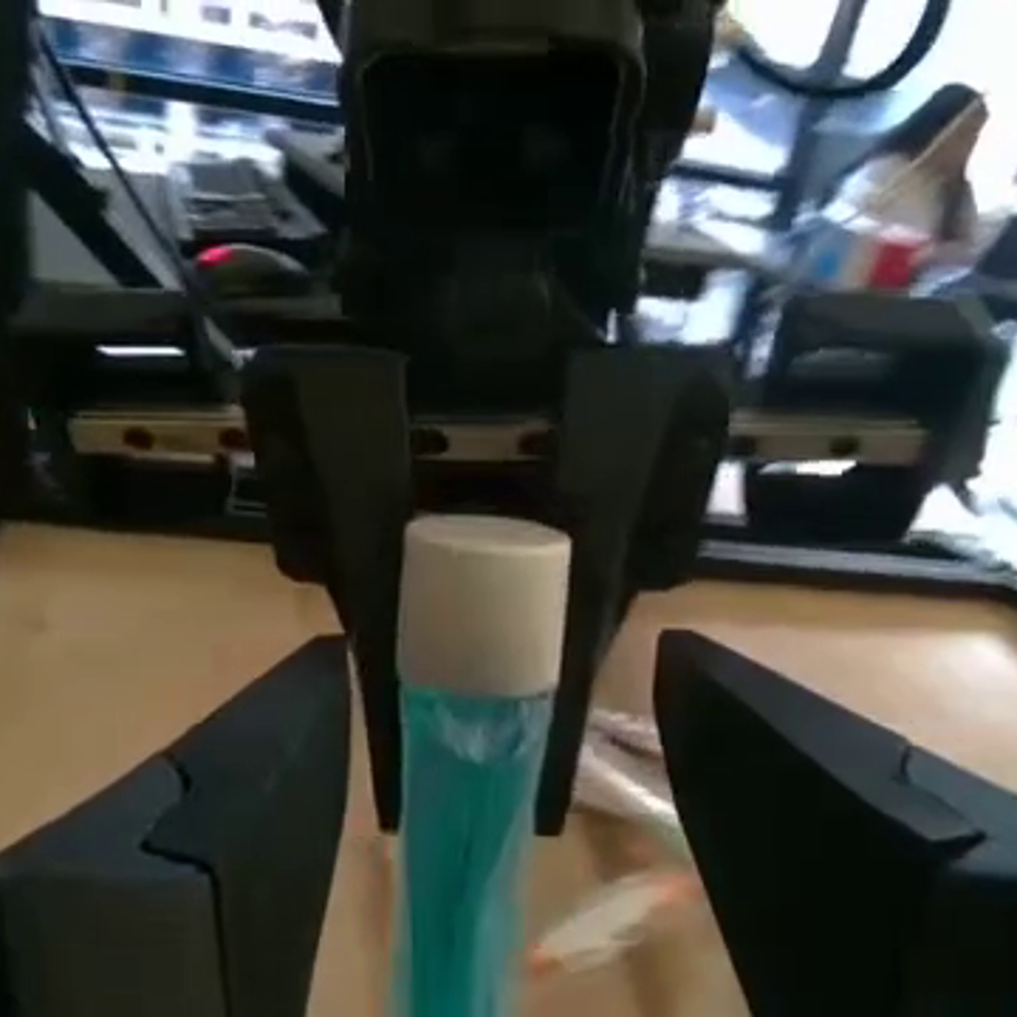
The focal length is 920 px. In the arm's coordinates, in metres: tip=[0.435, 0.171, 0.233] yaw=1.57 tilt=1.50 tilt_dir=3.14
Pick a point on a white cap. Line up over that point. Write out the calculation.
White cap: pixel (484, 574)
Spot straight below the gripper: (505, 736)
Offset right in the picture ~ -0.005 m
Offset up in the picture ~ 0.006 m
Picture right, in the arm's axes = (cos(yaw), sin(yaw)) = (cos(1.57), sin(1.57)) = (0.001, 1.000)
Picture up, in the arm's axes = (-sin(yaw), cos(yaw)) = (-1.000, 0.001)
Move = offset right * picture right + offset up * picture up = -0.005 * (0.001, 1.000) + 0.006 * (-1.000, 0.001) = (-0.006, -0.005) m
Target = tip + move = (0.435, 0.171) + (-0.006, -0.005) = (0.429, 0.166) m
Length of the move = sqrt((-0.006)**2 + (-0.005)**2) = 0.008 m
Lined up to begin with (within 0.02 m)? 0.008 < 0.02, so yes
